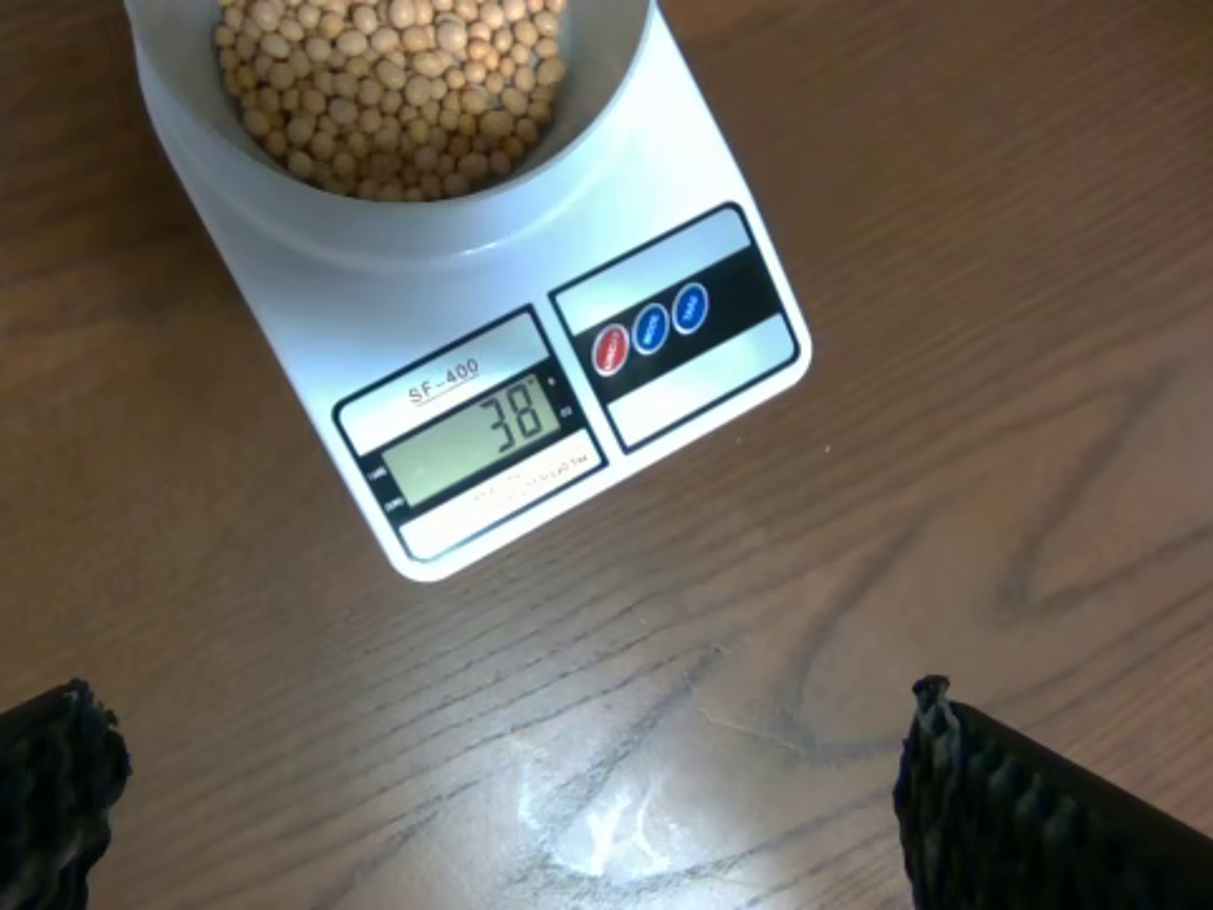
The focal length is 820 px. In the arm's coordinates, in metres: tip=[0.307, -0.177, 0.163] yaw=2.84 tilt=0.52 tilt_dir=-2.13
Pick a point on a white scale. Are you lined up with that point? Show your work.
White scale: pixel (529, 329)
Going straight down, the gripper lands at: (436, 582)
Offset right in the image ~ 0.025 m
Offset up in the image ~ 0.078 m
Image right, in the arm's axes = (cos(yaw), sin(yaw)) = (cos(2.84), sin(2.84)) = (-0.955, 0.297)
Image up, in the arm's axes = (-sin(yaw), cos(yaw)) = (-0.297, -0.955)
Move = offset right * image right + offset up * image up = 0.025 * (-0.955, 0.297) + 0.078 * (-0.297, -0.955) = (-0.047, -0.067) m
Goal = tip + move = (0.307, -0.177) + (-0.047, -0.067) = (0.260, -0.244) m
Length of the move = sqrt((-0.047)**2 + (-0.067)**2) = 0.082 m
Lined up (within 0.02 m)? 0.082 >= 0.02, so no
